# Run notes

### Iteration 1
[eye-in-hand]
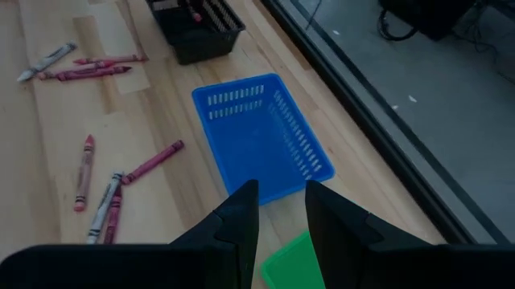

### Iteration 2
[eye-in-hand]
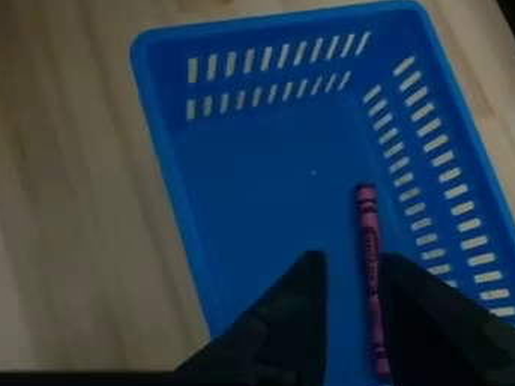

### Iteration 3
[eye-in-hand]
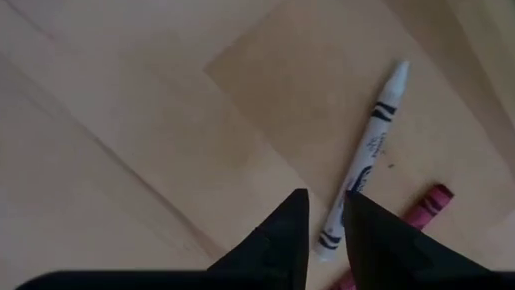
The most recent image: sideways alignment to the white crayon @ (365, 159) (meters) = right: 0.018
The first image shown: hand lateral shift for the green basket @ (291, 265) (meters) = right: 0.022
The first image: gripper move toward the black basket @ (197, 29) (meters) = left: 0.116, up: 0.086, forward: 0.384
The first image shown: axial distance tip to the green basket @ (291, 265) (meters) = 0.111
